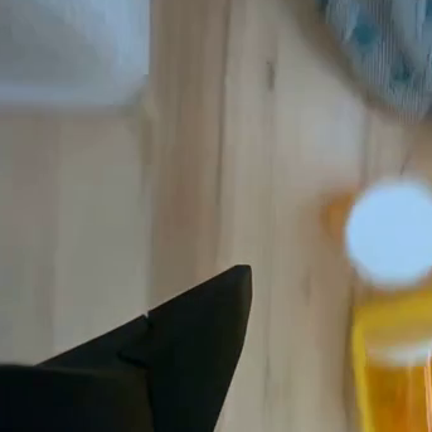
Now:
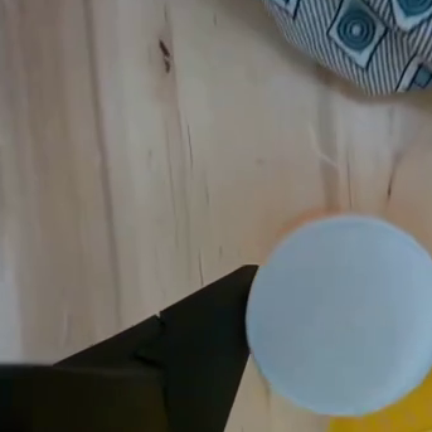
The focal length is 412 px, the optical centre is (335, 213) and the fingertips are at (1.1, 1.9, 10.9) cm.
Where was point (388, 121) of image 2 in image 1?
[404, 136]
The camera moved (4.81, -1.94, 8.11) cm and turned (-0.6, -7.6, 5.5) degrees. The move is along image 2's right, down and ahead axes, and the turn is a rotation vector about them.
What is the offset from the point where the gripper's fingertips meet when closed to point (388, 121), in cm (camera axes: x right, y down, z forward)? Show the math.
Match in image 1: (404, 136)
Lens distortion: small
Without the rotation = (404, 136) rotated by (0.6, 7.6, -5.5) degrees = (454, 120)
Parallax in x = 454 - 388 = 66 px
Pixels from centre = 454 - 335 = 119 px
Depth = (focal length * move right - pixels from centre * move ahead) / parallax = (412 * 4.81 - 119 * 8.11) / 66 = (1981.72 - 965.09) / 66 = 1016.63 / 66 = 15.4 cm
Right of the camera = (x - centre x) * depth / focal length = (388 - 335) * 15.4 / 412 = 2.0 cm
Down from the camera = (y - centre y) * depth / focal length = (121 - 213) * 15.4 / 412 = -3.4 cm
Offset = (right, down, depth) - fingertips = (2.0, -3.4, 15.4) - (1.1, 1.9, 10.9) = (0.9, -5.3, 4.5) cm
Between the fingers? no
